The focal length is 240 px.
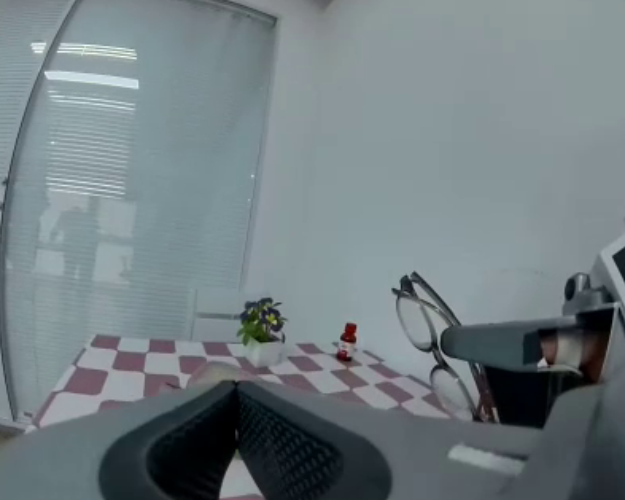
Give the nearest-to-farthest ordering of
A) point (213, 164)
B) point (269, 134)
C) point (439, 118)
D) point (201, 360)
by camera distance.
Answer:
point (201, 360) → point (439, 118) → point (213, 164) → point (269, 134)

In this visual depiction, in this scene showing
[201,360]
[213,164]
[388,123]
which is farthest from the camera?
[213,164]

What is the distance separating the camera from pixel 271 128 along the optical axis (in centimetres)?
106.5

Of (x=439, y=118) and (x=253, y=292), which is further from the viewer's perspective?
(x=253, y=292)

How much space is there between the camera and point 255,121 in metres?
1.045

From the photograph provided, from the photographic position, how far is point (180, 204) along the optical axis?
86.8cm

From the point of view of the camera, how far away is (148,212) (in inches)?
31.33

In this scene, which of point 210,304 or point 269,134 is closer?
point 210,304

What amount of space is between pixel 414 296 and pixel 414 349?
0.532 m

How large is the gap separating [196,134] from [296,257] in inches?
28.20

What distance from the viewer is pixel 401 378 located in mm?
587

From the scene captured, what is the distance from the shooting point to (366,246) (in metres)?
0.867

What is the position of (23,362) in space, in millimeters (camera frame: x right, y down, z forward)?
(-1174, 479, 466)

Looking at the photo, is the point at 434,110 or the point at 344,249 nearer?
the point at 434,110

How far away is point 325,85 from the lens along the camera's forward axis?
3.924 ft

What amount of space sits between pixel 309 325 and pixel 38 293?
1.159 meters

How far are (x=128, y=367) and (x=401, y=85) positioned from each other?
3.797ft

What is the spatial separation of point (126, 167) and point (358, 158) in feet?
3.028

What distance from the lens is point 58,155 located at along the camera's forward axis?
56.7cm

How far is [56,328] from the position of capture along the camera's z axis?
573 mm

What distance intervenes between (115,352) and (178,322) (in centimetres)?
54.3

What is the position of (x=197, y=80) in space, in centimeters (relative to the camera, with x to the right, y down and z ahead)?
(-45.9, -78.6, 88.5)

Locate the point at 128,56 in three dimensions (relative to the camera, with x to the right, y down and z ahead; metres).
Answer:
(-0.725, -0.896, 0.696)
